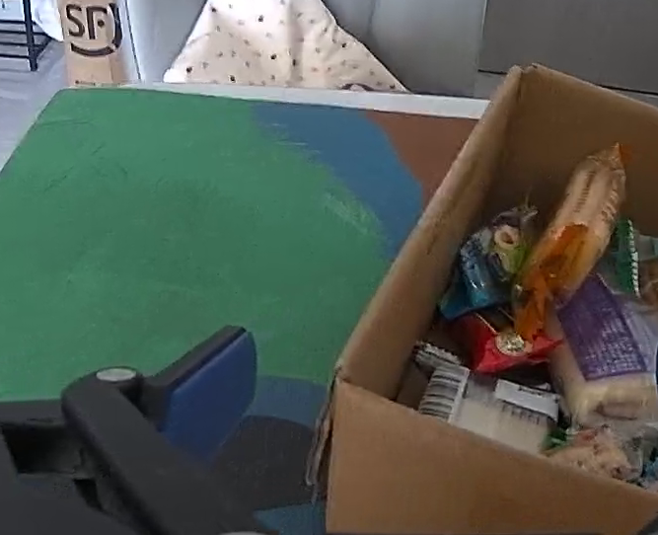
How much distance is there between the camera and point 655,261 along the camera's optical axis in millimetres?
307

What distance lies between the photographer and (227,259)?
0.365m

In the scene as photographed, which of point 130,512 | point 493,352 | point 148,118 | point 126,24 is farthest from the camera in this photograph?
point 126,24

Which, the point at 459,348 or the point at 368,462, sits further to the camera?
the point at 459,348

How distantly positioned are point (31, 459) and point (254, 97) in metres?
0.409

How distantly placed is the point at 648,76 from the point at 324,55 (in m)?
1.510

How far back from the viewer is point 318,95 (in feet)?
1.613

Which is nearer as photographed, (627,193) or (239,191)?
(627,193)

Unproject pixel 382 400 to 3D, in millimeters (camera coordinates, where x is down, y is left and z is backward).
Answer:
(34, -13, -188)

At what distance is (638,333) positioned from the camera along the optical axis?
260mm

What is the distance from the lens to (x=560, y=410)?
25.5cm

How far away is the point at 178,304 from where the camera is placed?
0.341 meters

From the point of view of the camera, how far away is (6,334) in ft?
1.039

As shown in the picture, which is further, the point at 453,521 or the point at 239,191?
the point at 239,191

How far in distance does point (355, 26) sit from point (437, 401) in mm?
702

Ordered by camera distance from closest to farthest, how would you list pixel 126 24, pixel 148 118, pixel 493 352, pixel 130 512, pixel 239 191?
pixel 130 512 < pixel 493 352 < pixel 239 191 < pixel 148 118 < pixel 126 24

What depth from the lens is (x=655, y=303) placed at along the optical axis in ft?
0.918

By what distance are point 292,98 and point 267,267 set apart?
0.552ft

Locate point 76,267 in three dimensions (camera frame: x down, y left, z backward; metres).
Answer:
(0.003, 0.126, -0.352)

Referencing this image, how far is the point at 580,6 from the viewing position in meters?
1.828

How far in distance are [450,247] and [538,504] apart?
128 millimetres

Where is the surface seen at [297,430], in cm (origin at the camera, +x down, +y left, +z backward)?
(6.6, 1.4, -29.6)

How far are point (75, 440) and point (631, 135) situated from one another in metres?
0.287
